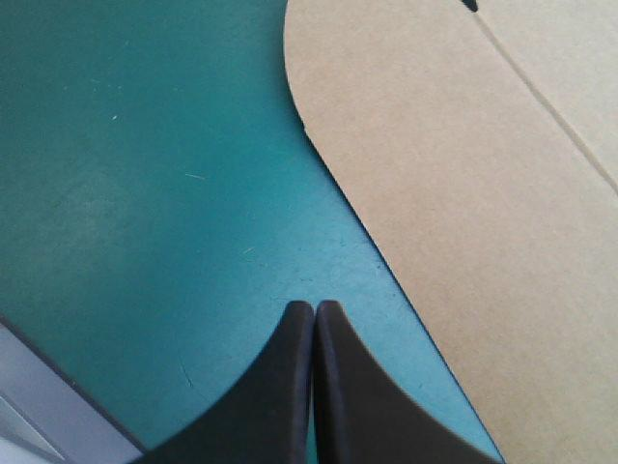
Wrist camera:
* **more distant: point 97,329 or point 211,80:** point 211,80
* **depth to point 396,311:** 0.219 meters
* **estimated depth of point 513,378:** 0.208 meters
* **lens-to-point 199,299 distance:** 0.225 meters
